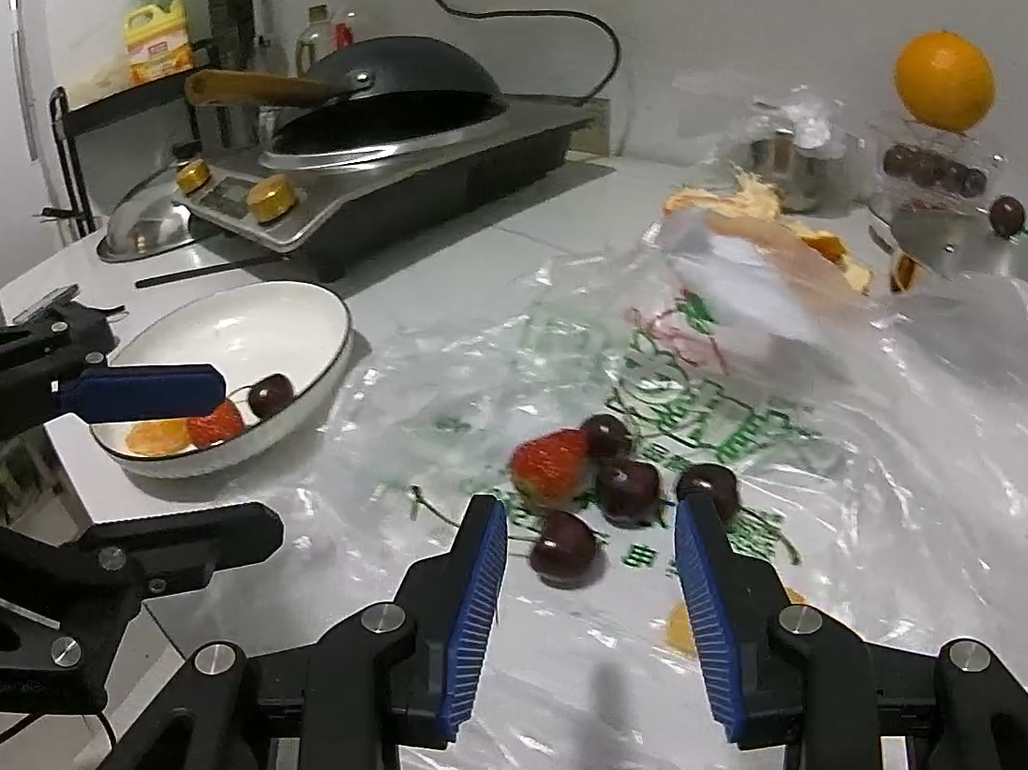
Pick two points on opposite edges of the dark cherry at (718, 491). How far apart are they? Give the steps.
Real size ≈ 2.8 cm
Opposite edges: (680, 475), (739, 501)
Size in pixels = sqrt((739 - 680)^2 + (501 - 475)^2) = 64 px
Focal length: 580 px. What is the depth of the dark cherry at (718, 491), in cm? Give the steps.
Depth = focal length * real size / size in pixels = 580 * 2.8 / 64 = 25.4 cm
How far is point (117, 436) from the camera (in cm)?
25.7
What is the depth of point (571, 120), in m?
0.57
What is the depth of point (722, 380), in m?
0.30
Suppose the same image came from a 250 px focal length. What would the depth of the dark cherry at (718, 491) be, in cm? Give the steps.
Depth = focal length * real size / size in pixels = 250 * 2.8 / 64 = 10.9 cm
